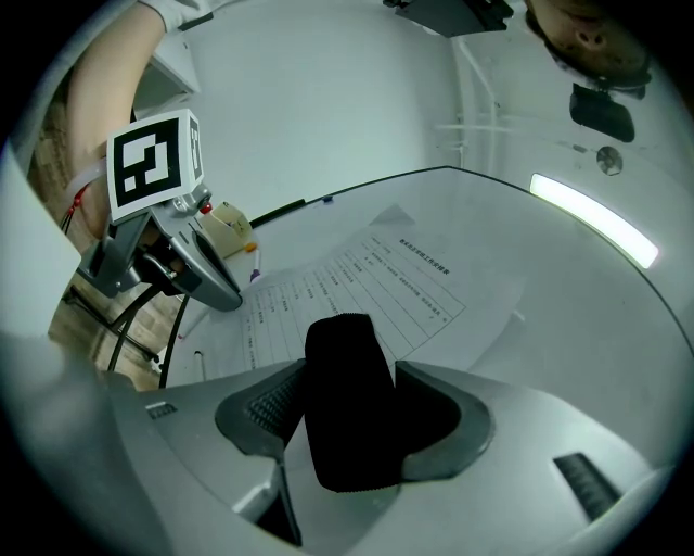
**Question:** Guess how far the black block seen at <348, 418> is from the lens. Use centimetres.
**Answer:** Somewhere near 7.1 centimetres.

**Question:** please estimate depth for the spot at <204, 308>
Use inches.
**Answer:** Around 8.5 inches.

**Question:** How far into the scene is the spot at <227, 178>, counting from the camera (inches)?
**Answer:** I'd estimate 42.3 inches.

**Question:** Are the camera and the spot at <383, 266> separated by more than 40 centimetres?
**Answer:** No.

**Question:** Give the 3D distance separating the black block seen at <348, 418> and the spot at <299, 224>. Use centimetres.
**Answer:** 35.7 centimetres or so.

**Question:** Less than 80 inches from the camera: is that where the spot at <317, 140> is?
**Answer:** Yes.

